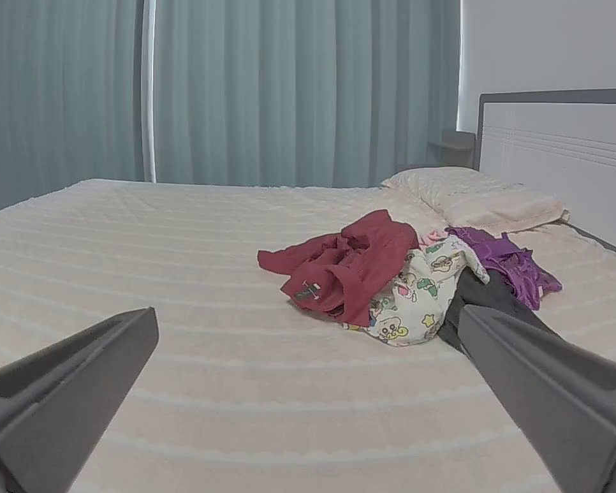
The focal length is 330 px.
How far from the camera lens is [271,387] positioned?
465mm

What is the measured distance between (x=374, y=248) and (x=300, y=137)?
4.182ft

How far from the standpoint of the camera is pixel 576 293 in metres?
0.622

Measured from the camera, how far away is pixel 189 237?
3.071 feet

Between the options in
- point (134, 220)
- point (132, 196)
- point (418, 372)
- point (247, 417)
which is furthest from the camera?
point (132, 196)

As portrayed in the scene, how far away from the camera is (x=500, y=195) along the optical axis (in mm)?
977

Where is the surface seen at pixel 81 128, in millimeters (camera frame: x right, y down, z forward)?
(-1402, -643, 1683)

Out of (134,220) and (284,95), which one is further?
(284,95)

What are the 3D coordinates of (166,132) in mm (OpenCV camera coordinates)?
(-812, -616, 1706)

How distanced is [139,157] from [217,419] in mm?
1764

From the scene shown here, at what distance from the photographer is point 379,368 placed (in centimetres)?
49.7

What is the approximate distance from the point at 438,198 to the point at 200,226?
0.794m

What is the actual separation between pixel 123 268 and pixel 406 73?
1.666 m

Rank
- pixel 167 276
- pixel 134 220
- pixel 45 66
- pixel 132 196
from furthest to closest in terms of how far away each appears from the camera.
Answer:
pixel 45 66
pixel 132 196
pixel 134 220
pixel 167 276

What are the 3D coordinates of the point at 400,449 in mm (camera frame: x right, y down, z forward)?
(105, 243, 371)

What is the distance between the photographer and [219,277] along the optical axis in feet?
2.442

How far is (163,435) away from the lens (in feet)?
1.219

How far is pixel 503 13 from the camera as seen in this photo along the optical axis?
3.508ft

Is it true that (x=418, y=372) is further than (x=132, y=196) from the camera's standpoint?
No

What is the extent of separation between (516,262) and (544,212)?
1.457 ft

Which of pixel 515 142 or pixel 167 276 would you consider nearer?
pixel 167 276

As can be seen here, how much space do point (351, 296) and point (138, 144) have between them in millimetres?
1708

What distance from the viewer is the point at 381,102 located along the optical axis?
5.505 feet
